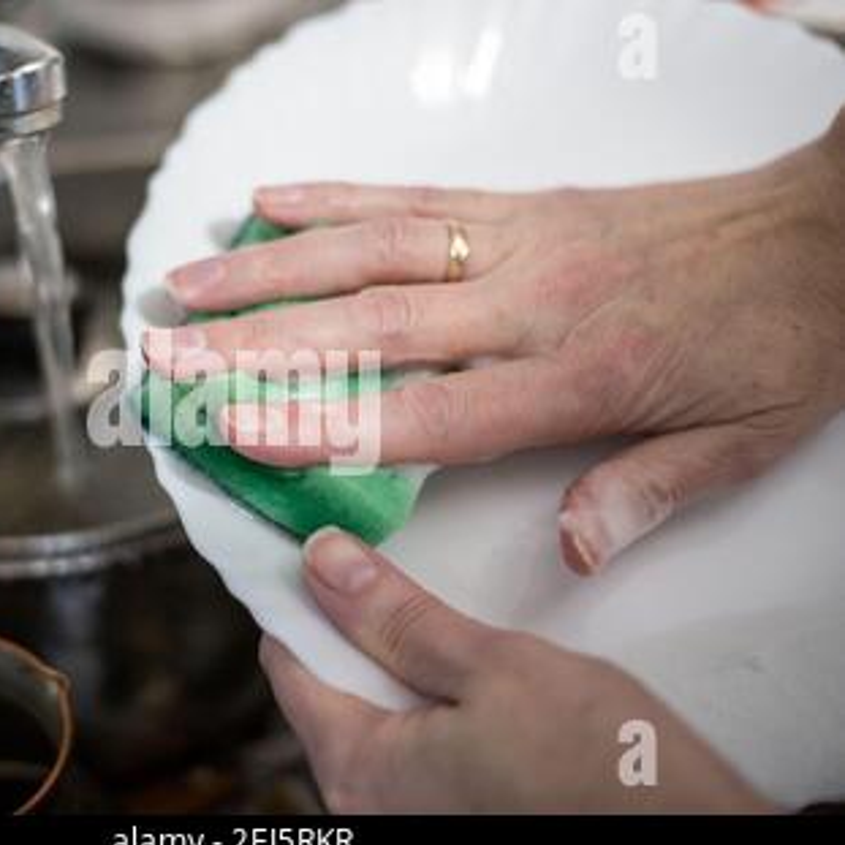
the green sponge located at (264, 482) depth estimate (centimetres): 48.3
